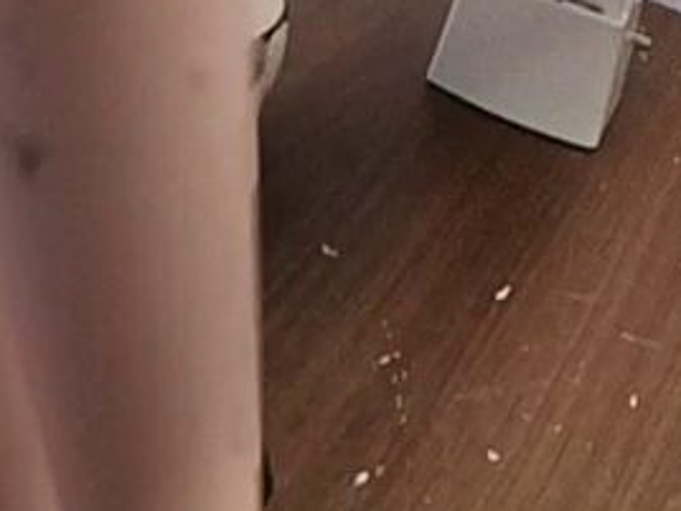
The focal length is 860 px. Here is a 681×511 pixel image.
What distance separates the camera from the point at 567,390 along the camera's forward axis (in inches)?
11.57

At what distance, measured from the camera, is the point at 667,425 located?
28.9cm

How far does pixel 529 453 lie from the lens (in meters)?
0.271

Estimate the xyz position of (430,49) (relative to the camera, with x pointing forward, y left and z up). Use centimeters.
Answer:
(46.7, -5.1, 11.4)

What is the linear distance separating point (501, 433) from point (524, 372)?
31 millimetres

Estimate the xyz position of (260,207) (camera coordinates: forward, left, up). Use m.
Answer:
(0.342, 0.032, 0.019)

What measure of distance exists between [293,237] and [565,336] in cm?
11.0

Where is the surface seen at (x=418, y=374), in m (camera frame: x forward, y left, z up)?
(0.289, -0.027, -0.040)

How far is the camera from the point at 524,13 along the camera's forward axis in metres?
0.393

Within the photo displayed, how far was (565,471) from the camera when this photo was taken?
0.877 ft

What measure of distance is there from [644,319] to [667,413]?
0.046 meters

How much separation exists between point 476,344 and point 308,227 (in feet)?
0.268

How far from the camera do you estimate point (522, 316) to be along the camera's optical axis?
319 mm

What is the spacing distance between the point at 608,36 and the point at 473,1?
6.7cm

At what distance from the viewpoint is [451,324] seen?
12.17 inches

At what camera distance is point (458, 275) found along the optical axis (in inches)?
12.97

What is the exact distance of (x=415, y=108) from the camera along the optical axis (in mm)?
416
